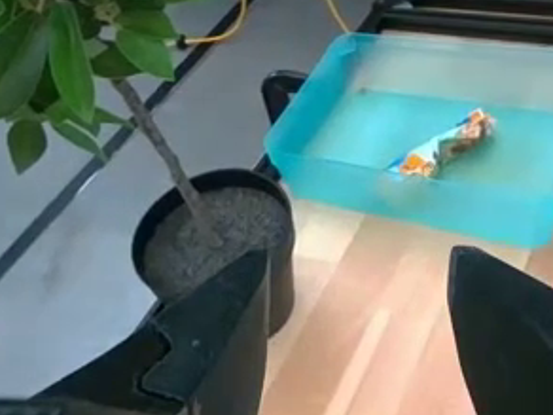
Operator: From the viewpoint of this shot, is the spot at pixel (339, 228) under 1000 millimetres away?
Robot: yes
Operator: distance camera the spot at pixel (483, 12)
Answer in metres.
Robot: 0.712 metres
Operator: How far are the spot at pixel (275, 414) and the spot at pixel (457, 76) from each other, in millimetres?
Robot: 393 millimetres
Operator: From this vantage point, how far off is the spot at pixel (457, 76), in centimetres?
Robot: 63.9 centimetres
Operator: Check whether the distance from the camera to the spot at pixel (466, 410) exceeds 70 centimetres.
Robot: no
